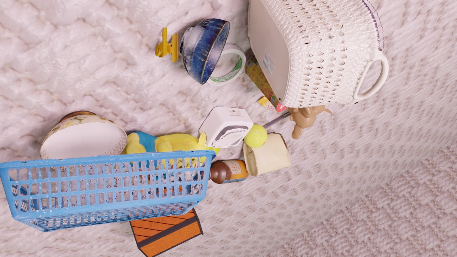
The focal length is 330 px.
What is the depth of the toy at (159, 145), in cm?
73.5
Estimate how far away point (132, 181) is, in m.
0.820
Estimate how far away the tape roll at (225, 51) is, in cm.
66.0
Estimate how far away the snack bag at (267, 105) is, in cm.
85.2
